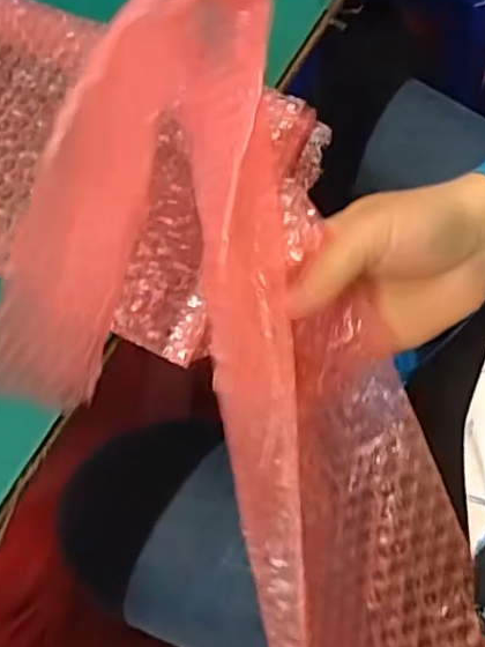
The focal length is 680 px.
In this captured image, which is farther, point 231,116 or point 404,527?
point 404,527

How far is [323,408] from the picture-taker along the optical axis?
342 millimetres

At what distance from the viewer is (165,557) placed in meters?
0.54

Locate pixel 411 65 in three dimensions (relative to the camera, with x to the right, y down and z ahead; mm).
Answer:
(291, -443, 1094)

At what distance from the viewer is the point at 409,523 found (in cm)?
34.0

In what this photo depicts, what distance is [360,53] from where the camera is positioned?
107.6cm

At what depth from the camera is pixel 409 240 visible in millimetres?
310

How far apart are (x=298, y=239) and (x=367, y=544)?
152mm

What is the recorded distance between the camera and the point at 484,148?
0.55m

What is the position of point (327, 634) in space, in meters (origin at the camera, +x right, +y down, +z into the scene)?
(0.041, 0.140, 0.337)

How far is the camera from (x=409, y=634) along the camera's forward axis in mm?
343

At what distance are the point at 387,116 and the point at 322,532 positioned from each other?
363 mm

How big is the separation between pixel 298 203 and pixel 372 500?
15.0 cm

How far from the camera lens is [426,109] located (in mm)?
577

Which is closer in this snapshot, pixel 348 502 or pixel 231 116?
pixel 231 116

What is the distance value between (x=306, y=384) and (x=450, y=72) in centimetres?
95.3

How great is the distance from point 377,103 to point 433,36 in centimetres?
14.8

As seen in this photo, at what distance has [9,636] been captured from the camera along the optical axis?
89.5 cm

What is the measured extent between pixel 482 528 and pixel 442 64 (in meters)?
0.98

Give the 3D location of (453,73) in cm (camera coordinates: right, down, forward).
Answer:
(36.7, -43.5, 110.4)
